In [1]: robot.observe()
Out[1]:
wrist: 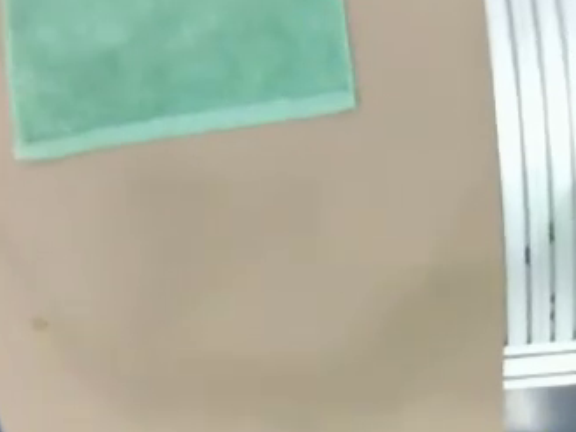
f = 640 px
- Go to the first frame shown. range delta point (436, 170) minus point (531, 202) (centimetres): -12.9
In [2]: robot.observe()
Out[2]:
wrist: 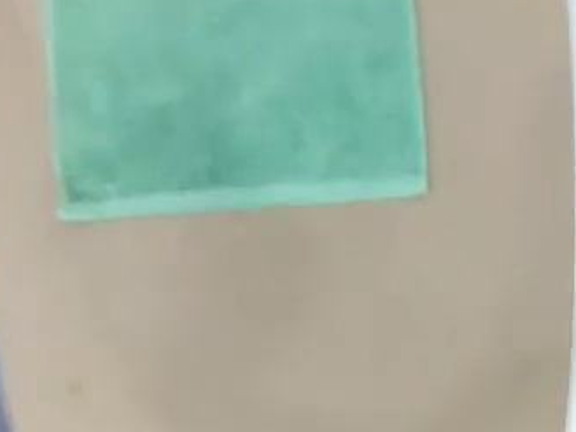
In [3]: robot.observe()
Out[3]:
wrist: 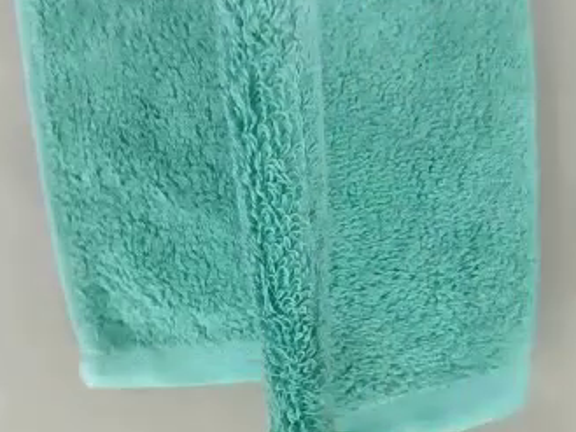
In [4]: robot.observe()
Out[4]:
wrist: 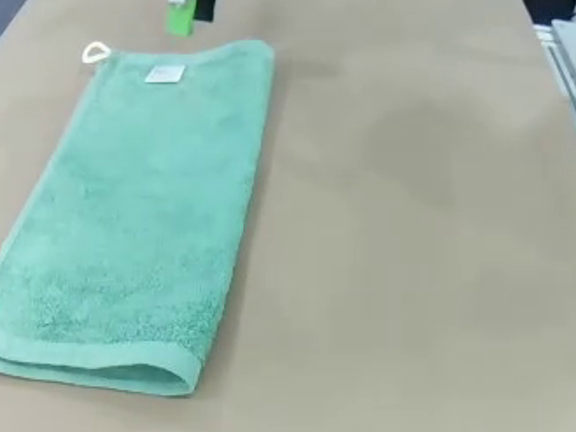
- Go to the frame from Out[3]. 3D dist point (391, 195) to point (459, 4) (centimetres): 6.7
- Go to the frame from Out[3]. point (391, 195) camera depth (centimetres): 21.1
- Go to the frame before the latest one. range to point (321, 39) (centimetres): 19.2
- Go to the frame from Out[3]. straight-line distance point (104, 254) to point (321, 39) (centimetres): 11.2
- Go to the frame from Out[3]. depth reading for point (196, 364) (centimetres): 24.8
